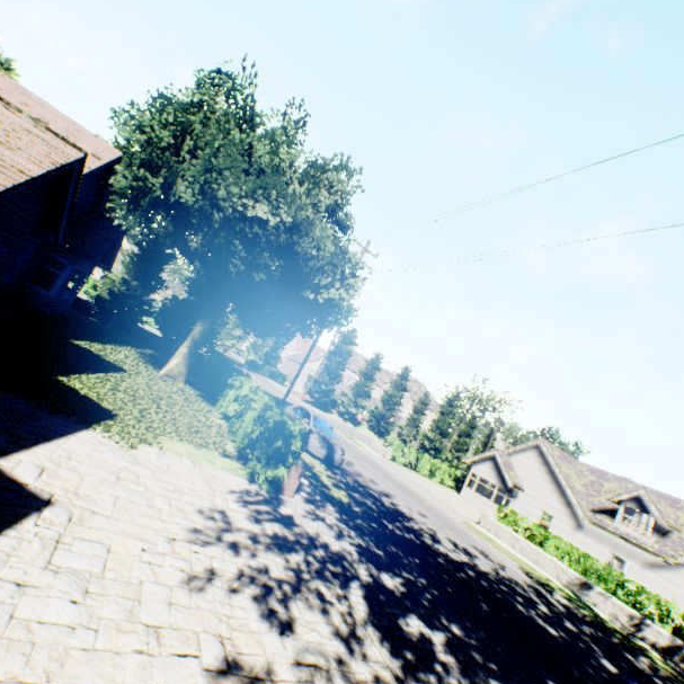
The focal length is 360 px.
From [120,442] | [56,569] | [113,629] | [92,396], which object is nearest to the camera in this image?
[113,629]

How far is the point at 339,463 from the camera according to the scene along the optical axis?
52.3ft

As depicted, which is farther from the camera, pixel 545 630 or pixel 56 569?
pixel 545 630

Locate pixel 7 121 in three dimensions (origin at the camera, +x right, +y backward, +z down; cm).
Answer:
(-752, -793, -496)

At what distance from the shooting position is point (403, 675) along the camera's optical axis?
16.3 feet

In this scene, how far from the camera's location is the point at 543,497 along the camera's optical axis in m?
29.2

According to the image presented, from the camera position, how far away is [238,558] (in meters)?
5.63

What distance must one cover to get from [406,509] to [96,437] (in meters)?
12.5

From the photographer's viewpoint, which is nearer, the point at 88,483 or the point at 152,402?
the point at 88,483

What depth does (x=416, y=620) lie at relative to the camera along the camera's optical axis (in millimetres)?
6523

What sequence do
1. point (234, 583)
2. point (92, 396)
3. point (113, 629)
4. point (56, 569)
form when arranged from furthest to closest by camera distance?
point (92, 396) → point (234, 583) → point (56, 569) → point (113, 629)

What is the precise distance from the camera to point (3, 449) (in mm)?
5211

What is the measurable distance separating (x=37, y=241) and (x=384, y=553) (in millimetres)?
16648

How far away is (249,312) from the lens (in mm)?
14775

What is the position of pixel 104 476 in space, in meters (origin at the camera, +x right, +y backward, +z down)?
(-3.91, -5.90, 2.20)

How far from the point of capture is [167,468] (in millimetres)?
7406

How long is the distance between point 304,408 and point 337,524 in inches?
355

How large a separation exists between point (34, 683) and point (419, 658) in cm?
497

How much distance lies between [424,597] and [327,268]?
39.5 ft

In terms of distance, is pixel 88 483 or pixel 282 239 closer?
pixel 88 483

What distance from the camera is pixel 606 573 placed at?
16.6 metres

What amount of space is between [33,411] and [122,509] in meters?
3.21

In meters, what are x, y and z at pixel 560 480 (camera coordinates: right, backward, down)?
(17.21, -28.81, 10.91)
